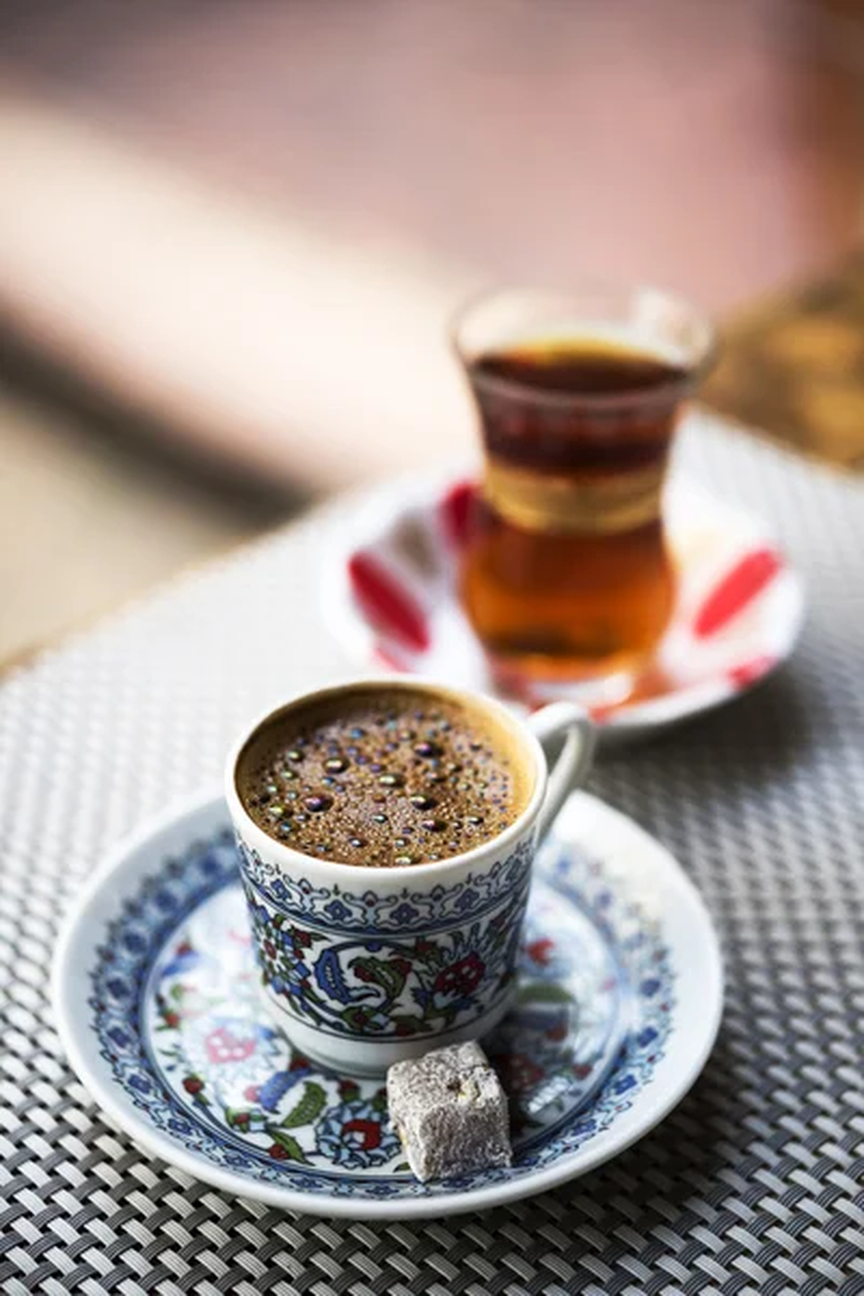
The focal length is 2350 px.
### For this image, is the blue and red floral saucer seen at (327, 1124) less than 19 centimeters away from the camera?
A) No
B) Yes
A

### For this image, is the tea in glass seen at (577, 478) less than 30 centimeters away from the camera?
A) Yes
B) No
B

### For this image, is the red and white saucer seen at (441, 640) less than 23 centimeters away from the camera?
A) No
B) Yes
A

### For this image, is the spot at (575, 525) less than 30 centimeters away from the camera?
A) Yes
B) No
B

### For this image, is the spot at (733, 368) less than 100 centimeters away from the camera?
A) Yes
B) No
A

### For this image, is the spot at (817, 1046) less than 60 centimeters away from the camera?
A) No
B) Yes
B

